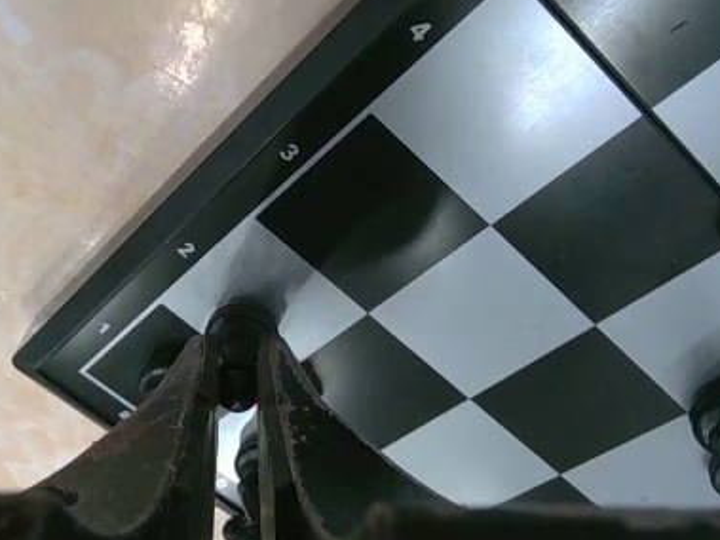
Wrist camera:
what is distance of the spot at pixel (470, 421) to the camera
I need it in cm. Maybe 17.2 centimeters.
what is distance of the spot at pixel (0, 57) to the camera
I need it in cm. Maybe 14.4 centimeters.
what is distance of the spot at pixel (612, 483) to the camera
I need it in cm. Maybe 18.1 centimeters.
